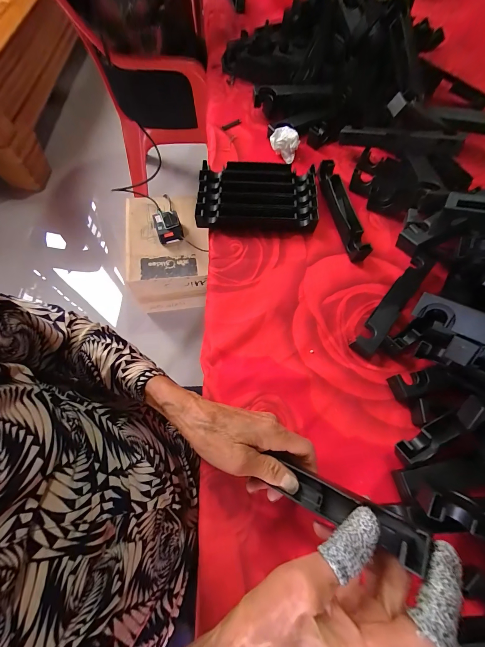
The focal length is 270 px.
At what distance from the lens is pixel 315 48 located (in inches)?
23.77

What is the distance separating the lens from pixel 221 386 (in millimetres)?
343

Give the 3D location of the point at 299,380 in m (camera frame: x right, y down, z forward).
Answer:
(0.074, 0.074, 0.352)

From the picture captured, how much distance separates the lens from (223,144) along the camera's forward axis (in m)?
0.521

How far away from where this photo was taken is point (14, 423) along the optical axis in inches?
8.71

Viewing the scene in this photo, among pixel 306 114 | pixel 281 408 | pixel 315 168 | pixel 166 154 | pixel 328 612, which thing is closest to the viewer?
pixel 328 612

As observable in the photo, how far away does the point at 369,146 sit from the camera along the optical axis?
1.681ft

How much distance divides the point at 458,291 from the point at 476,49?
90.8cm

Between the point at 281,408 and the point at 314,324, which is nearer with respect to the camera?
the point at 281,408

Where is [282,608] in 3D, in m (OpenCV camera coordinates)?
(0.024, 0.171, 0.162)

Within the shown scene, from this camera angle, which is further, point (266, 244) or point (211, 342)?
point (266, 244)

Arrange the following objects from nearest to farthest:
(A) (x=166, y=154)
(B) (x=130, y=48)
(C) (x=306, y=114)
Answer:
(C) (x=306, y=114)
(B) (x=130, y=48)
(A) (x=166, y=154)

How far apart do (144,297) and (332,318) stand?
627mm

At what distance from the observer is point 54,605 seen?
217 millimetres

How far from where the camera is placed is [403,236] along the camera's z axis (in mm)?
342

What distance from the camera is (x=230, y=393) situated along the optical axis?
1.115 feet

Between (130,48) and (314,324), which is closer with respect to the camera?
(314,324)

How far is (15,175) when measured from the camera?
3.288 ft

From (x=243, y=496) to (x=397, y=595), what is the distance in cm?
15.7

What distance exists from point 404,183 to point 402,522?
1.585ft

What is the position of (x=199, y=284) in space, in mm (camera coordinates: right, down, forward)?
(-129, -116, 808)

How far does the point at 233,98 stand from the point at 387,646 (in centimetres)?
83.6

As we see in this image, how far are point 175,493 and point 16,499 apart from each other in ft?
0.542
